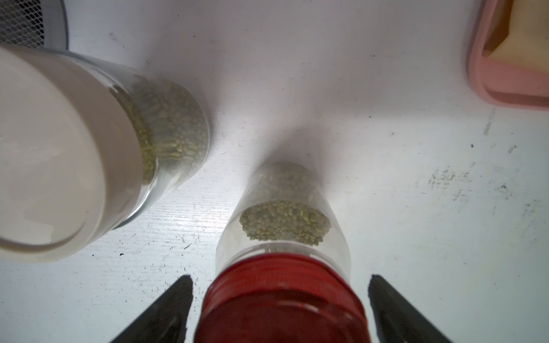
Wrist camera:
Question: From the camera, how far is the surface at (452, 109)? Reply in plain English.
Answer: 17.1cm or so.

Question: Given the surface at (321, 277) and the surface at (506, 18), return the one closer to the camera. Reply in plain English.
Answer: The surface at (321, 277) is closer.

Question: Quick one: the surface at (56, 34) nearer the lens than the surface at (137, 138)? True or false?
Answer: False.

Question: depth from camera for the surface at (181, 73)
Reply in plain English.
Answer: Somewhere near 17.4cm.

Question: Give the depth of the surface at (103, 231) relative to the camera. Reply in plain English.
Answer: About 8.8cm.

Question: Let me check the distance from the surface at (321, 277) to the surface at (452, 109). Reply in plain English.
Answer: About 19.3cm.

